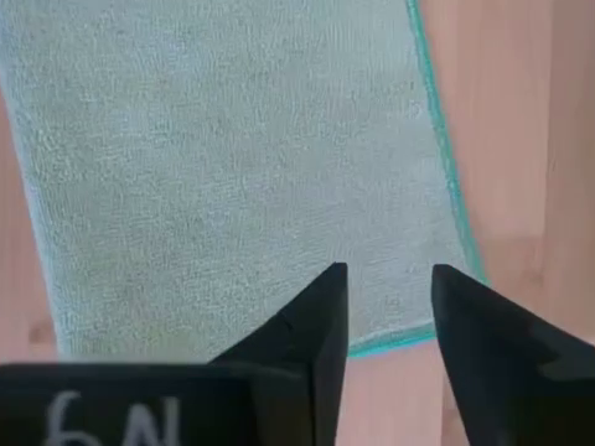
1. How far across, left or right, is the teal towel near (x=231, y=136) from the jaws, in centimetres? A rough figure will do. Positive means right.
-6
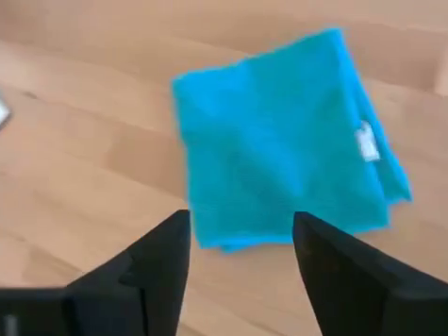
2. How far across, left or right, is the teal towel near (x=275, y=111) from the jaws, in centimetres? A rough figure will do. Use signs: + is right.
4
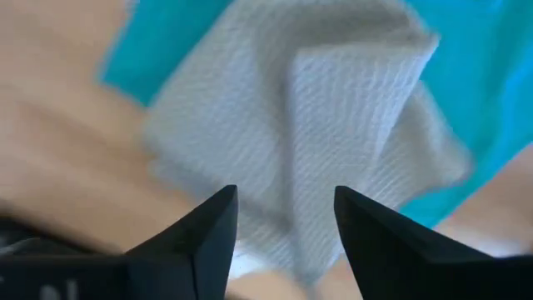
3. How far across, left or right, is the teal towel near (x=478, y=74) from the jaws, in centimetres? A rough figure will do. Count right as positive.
15
